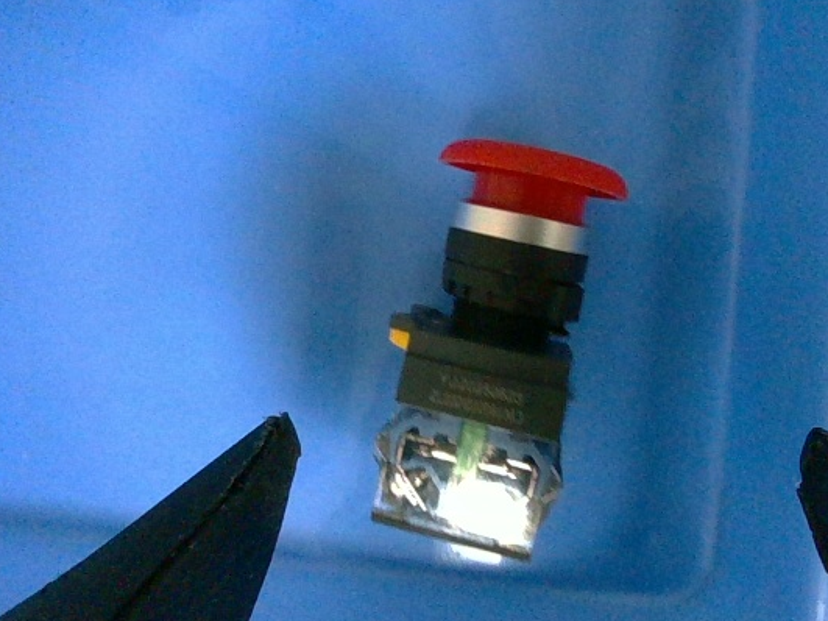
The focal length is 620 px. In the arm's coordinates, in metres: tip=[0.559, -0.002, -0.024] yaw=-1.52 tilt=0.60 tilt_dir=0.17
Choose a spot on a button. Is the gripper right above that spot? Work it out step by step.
Button: at (488, 362)
Going straight down, the gripper lands at: (534, 411)
Gap right in the image ~ -0.010 m
Gap up in the image ~ 0.008 m
Image right, in the arm's axes = (cos(yaw), sin(yaw)) = (cos(-1.52), sin(-1.52)) = (0.051, -0.999)
Image up, in the arm's axes = (-sin(yaw), cos(yaw)) = (0.999, 0.051)
Move = gap right * image right + gap up * image up = -0.010 * (0.051, -0.999) + 0.008 * (0.999, 0.051) = (0.007, 0.010) m
New position = tip + move = (0.559, -0.002) + (0.007, 0.010) = (0.566, 0.008) m
Distance to move = sqrt(0.007**2 + 0.010**2) = 0.012 m
Lined up (within 0.02 m)? 0.012 < 0.02, so yes
